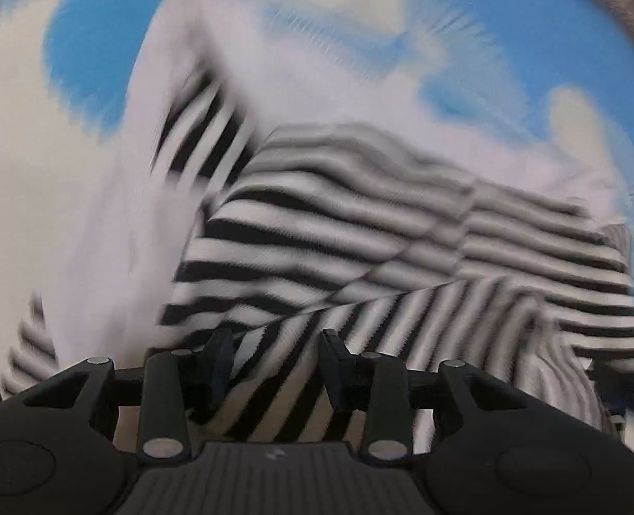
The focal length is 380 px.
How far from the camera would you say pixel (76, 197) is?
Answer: 18.3cm
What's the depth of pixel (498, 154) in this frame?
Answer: 28.9cm
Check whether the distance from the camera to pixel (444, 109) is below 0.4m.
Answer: yes
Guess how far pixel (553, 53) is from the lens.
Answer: 39.7cm
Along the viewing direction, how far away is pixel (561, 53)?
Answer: 40.8cm
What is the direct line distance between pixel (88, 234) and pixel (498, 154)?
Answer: 30.7cm
